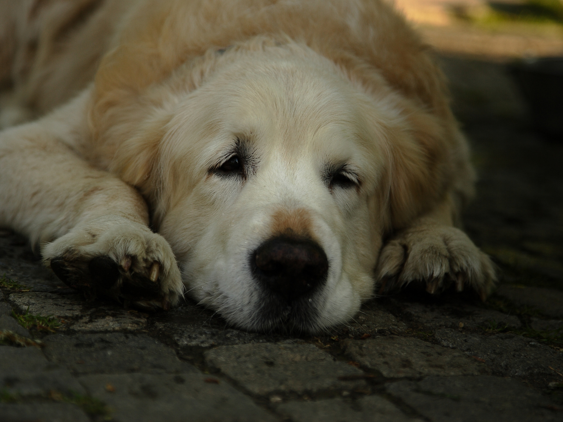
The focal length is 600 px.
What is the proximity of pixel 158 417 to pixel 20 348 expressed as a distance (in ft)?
1.84

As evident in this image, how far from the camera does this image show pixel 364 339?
231cm

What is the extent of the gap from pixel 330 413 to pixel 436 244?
1.35 m

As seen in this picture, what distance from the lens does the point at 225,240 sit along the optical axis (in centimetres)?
252

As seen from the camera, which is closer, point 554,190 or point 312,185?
point 312,185

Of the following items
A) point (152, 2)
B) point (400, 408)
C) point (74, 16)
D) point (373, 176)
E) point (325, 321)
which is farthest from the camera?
point (74, 16)

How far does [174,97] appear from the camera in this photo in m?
3.11

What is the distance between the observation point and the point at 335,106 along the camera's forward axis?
2837 millimetres

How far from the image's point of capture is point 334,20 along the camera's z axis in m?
3.38

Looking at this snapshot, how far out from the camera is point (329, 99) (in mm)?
2837

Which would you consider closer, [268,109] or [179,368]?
[179,368]

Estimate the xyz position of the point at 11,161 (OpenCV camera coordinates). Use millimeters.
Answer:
(-1434, -263, 3170)

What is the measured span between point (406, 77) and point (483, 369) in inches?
74.6

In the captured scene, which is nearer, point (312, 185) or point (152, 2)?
point (312, 185)

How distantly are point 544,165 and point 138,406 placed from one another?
6.02 metres

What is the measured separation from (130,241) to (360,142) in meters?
1.22

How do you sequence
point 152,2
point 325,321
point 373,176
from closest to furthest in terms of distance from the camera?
point 325,321, point 373,176, point 152,2

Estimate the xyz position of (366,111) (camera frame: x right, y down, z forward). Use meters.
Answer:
(0.44, -0.51, 3.11)

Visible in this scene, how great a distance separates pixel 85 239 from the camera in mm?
2354

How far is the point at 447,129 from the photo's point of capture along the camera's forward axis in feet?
12.0

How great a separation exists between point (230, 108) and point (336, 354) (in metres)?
1.23

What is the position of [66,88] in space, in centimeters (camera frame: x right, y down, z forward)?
(-167, -95, 464)

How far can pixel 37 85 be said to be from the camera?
5154 mm
